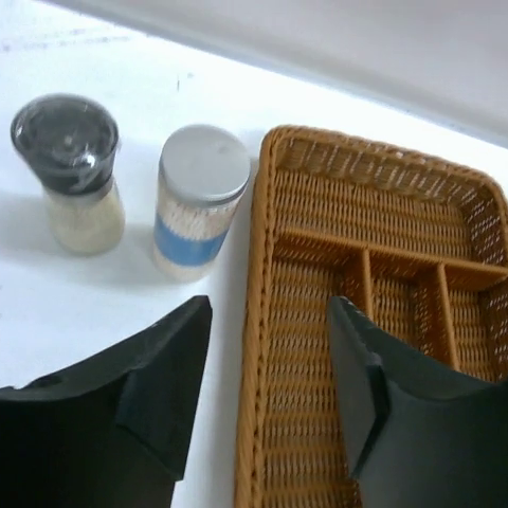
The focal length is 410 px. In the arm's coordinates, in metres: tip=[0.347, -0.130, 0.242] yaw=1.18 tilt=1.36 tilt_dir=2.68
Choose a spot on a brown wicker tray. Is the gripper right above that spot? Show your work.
Brown wicker tray: at (398, 230)
Going straight down, the gripper lands at: (187, 397)
Gap right in the picture ≈ 0.219 m
Gap up in the picture ≈ 0.194 m
Picture right, in the arm's axes = (cos(yaw), sin(yaw)) = (cos(1.18), sin(1.18)) = (0.381, 0.925)
Picture up, in the arm's axes = (-sin(yaw), cos(yaw)) = (-0.925, 0.381)
Move = gap right · picture right + gap up · picture up = 0.219 · (0.381, 0.925) + 0.194 · (-0.925, 0.381) = (-0.096, 0.276) m
New position = tip + move = (0.347, -0.130) + (-0.096, 0.276) = (0.251, 0.146) m
Distance to move = √((-0.096)² + 0.276²) = 0.292 m
Lined up (within 0.02 m)? 0.292 ≥ 0.02, so no
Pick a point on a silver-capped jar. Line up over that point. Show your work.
Silver-capped jar: at (205, 163)
Going straight down, the gripper lands at: (187, 397)
Gap right in the picture ≈ -0.020 m (measured parallel to the ground, though from here the point appears right of the landing spot)
Gap up in the picture ≈ 0.122 m
Picture right, in the arm's axes = (cos(yaw), sin(yaw)) = (cos(1.18), sin(1.18)) = (0.381, 0.925)
Picture up, in the arm's axes = (-sin(yaw), cos(yaw)) = (-0.925, 0.381)
Move = gap right · picture right + gap up · picture up = -0.020 · (0.381, 0.925) + 0.122 · (-0.925, 0.381) = (-0.120, 0.028) m
New position = tip + move = (0.347, -0.130) + (-0.120, 0.028) = (0.227, -0.102) m
Distance to move = √((-0.120)² + 0.028²) = 0.123 m
Lined up already (within 0.02 m)? 0.123 ≥ 0.02, so no
